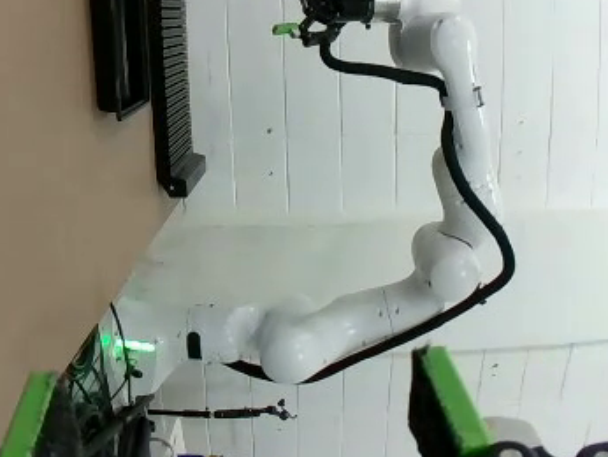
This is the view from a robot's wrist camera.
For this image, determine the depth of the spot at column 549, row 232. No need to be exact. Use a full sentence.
The z-distance from the camera to the spot at column 549, row 232 is 7 feet.
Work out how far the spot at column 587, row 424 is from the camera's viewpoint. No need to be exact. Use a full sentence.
Looking through the camera, the spot at column 587, row 424 is about 8 feet away.
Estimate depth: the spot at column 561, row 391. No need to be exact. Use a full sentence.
From where the picture was taken, the spot at column 561, row 391 is about 8 feet away.
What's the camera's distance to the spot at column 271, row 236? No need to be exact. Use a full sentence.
The distance from the camera to the spot at column 271, row 236 is 7 feet.
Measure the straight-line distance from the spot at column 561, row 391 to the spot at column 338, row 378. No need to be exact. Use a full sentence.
Going straight from the spot at column 561, row 391 to the spot at column 338, row 378 covers 3 feet.
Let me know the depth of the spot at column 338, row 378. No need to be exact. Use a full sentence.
The spot at column 338, row 378 sits 8 feet from the camera.
